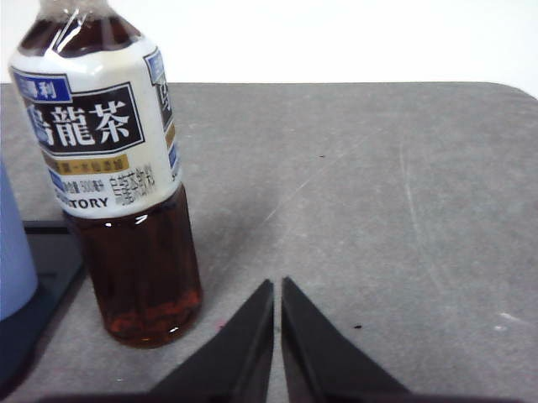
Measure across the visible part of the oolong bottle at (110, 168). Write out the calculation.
True span ≈ 6.0 cm
Edge pixels: (54, 190), (175, 145)
Apparent span = √((175 - 54)² + (190 - 145)²) = 129 px
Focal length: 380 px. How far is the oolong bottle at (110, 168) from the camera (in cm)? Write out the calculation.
Depth = focal length × true span / apparent span = 380 × 6.0 / 129 = 17.7 cm
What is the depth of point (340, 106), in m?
0.584
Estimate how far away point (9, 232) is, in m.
0.230
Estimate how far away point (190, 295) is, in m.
0.237
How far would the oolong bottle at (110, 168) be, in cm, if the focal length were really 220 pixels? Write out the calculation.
Depth = focal length × true span / apparent span = 220 × 6.0 / 129 = 10.2 cm
